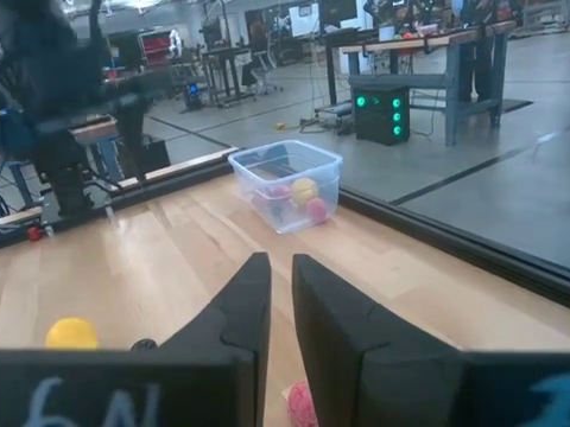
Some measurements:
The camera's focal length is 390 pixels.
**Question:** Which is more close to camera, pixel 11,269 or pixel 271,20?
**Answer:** Pixel 11,269

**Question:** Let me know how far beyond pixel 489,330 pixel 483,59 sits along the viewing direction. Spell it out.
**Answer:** One hundred twenty-three inches

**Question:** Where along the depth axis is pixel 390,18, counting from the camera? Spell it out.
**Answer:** One hundred nineteen inches

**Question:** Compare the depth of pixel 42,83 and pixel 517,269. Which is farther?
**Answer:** Pixel 517,269

